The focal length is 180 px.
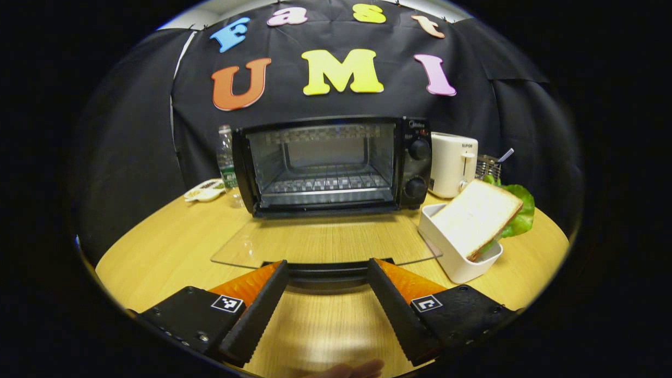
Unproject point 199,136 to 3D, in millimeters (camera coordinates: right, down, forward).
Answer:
(-666, -293, 620)

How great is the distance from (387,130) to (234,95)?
0.724m

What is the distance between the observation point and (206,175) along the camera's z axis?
70.1 centimetres

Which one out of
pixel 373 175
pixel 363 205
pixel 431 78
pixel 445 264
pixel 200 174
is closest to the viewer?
pixel 445 264

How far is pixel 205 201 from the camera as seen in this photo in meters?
0.417

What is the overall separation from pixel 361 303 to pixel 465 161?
0.364m

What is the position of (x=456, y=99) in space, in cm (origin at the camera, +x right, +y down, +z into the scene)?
(57.9, -48.5, 57.6)

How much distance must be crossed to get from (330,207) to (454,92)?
2.705 feet

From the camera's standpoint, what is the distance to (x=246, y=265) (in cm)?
20.0

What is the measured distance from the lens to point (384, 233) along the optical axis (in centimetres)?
26.4

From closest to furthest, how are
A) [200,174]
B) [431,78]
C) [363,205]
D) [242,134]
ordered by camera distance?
[242,134], [363,205], [431,78], [200,174]

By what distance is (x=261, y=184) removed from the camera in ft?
1.032

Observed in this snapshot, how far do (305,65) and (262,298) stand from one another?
2.824 feet

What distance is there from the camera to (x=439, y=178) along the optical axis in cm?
34.4

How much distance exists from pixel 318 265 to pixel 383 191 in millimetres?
208

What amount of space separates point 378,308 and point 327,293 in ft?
0.202

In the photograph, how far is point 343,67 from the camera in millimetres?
592

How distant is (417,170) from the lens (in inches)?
10.78

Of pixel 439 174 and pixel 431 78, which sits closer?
pixel 439 174

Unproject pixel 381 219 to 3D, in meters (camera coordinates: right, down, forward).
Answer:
(0.083, 0.064, 0.306)

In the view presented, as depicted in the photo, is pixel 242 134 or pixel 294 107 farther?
pixel 294 107

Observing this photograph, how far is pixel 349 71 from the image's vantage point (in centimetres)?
60.0

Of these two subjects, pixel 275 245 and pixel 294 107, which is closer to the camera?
pixel 275 245
